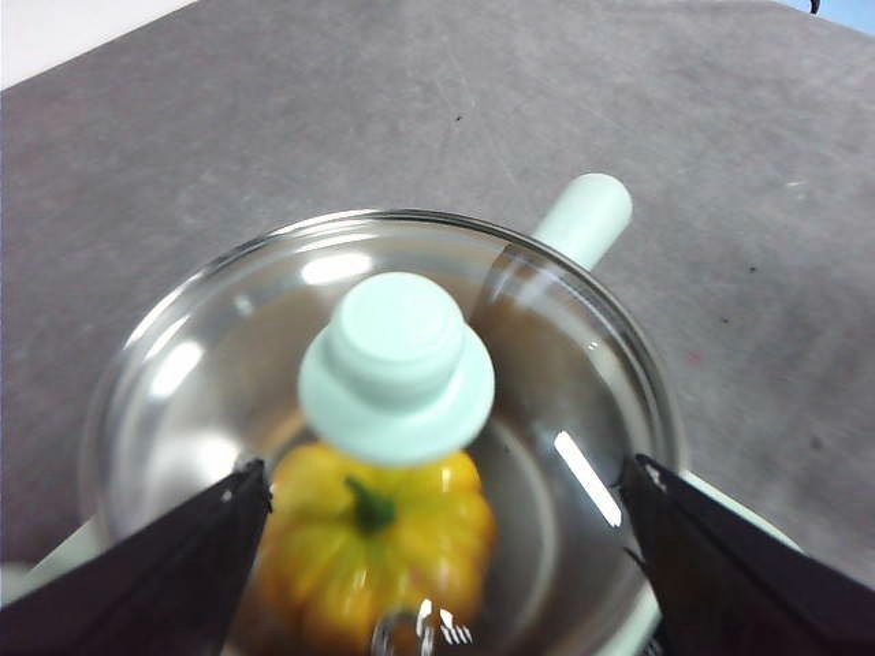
Seen from the gripper's frame, the fingertips reach the knob located at (x=398, y=361) by moving 0.012 meters to the left, 0.016 meters up and 0.020 meters forward.
Compared with the jaws, the lid located at (x=384, y=453) is off to the left.
Moving straight along its axis, the tool tip reaches the level of the lid located at (x=384, y=453) after 0.024 meters.
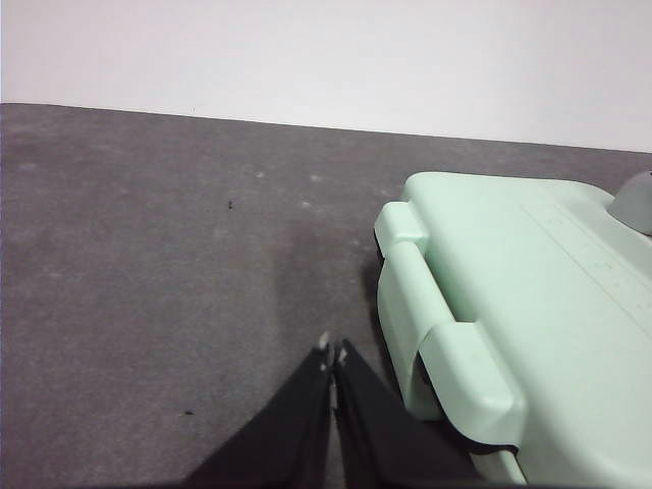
Compared with the jaws, the griddle cover located at (x=530, y=295) is off to the right.
Moving straight along its axis, the tool tip reaches the level of the griddle cover located at (x=530, y=295) after 0.095 meters.
